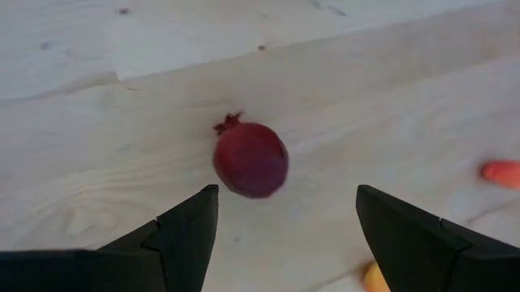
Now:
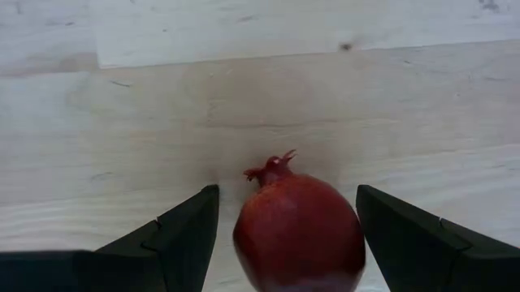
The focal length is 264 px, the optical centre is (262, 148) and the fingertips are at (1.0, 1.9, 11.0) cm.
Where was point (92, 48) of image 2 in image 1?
[112, 68]
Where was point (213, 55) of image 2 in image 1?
[185, 63]
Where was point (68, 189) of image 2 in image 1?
[103, 161]
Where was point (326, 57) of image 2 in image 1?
[251, 55]
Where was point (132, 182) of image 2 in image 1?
[145, 149]
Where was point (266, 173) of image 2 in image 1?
[225, 125]
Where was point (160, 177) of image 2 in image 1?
[163, 143]
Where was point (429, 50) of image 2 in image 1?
[313, 43]
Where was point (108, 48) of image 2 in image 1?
[122, 67]
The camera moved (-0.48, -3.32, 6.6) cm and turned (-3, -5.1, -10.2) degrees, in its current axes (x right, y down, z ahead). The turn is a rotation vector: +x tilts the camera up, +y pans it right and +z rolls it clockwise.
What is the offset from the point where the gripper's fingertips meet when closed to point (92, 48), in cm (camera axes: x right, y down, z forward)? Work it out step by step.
Same point in image 1: (112, 68)
Lens distortion: small
Corrected for the turn = (112, 68) rotated by (3, 5.1, 10.2) degrees = (156, 34)
Disparity in x = 156 - 92 = 64 px
Pixels from centre = 156 - 262 = -106 px
Depth = (focal length × move right - pixels from centre × move ahead) / disparity = (264 × (-0.48) - (-106) × 6.6) / 64 = (-126.72 - (-699.6)) / 64 = 572.88 / 64 = 9.0 cm
Right of the camera = (x - centre x) × depth / focal length = (92 - 262) × 9.0 / 264 = -5.8 cm
Down from the camera = (y - centre y) × depth / focal length = (48 - 148) × 9.0 / 264 = -3.4 cm
From the fingertips = (right, down, depth) - fingertips = (-5.8, -3.4, 9.0) - (1.0, 1.9, 11.0) = (-6.8, -5.3, -2.0) cm
Between the fingers? no
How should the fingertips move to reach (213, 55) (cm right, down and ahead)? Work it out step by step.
Same point in image 1: (185, 63)
Lens distortion: small, but the shift is too small to rely on once the turn is undone
Estimated depth ≈ 9.7 cm
Right of the camera = (x - centre x) × depth / focal length = (213 - 262) × 9.7 / 264 = -1.8 cm
Down from the camera = (y - centre y) × depth / focal length = (55 - 148) × 9.7 / 264 = -3.4 cm
From the fingertips = (right, down, depth) - fingertips = (-1.8, -3.4, 9.7) - (1.0, 1.9, 11.0) = (-2.8, -5.3, -1.3) cm
Between the fingers? no
